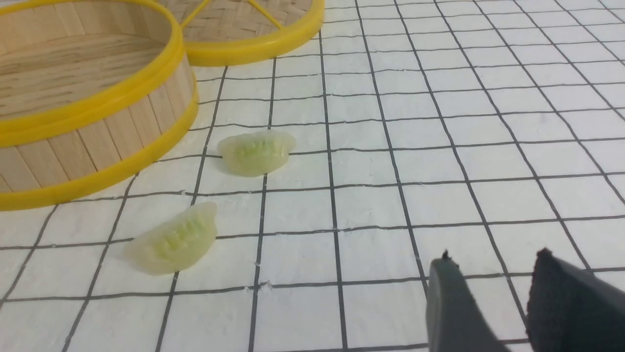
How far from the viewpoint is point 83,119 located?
0.286 metres

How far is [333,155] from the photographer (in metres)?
0.333

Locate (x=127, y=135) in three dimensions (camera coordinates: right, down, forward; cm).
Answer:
(-13.6, -3.4, 31.2)

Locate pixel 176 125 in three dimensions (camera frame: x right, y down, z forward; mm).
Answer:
(-115, -46, 349)

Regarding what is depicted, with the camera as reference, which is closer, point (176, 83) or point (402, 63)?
point (176, 83)

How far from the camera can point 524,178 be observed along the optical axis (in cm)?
30.2

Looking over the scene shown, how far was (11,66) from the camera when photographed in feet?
1.301

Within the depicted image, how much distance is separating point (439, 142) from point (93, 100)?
9.55 inches

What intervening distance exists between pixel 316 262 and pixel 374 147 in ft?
0.372

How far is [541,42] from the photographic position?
43.8 cm

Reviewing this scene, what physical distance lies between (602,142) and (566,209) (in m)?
0.082

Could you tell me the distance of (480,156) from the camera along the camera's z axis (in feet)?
1.057

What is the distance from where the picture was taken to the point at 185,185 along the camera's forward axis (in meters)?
0.316

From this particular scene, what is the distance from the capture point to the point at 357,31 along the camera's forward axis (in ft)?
1.570

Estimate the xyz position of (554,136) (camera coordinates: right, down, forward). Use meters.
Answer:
(0.174, -0.036, 0.333)

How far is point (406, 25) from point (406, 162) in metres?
0.226

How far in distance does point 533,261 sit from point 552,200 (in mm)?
56

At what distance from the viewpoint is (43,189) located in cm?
30.1

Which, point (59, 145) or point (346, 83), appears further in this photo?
point (346, 83)

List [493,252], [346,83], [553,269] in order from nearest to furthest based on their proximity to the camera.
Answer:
[553,269]
[493,252]
[346,83]

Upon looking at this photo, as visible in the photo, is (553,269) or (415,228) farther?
(415,228)

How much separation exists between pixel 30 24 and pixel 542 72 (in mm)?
469

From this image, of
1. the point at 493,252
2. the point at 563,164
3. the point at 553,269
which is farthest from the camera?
the point at 563,164
